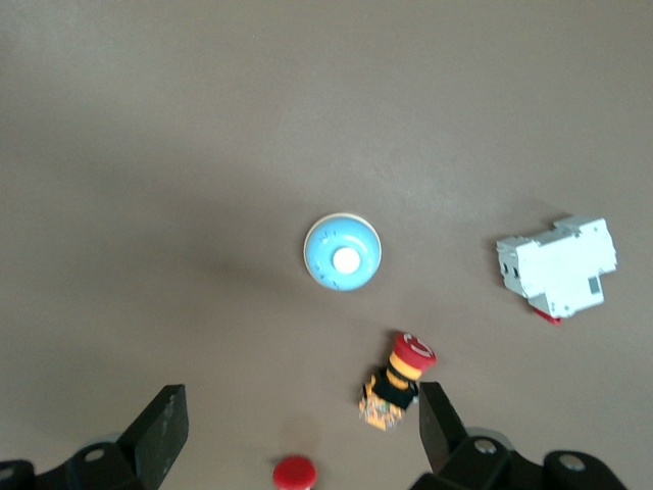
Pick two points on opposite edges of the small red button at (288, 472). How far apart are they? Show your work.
Real span ≈ 3.8 cm
Edge pixels: (273, 472), (316, 472)
Span in the image = 316 − 273 = 43 px
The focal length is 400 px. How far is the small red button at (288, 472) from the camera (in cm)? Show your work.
Depth = focal length × real span ÷ span in the image = 400 × 3.8 ÷ 43 = 35.3 cm
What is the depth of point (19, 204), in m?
0.319
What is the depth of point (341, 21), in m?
0.307
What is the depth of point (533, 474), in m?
0.100
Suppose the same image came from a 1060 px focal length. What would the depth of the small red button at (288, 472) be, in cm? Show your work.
Depth = focal length × real span ÷ span in the image = 1060 × 3.8 ÷ 43 = 93.7 cm
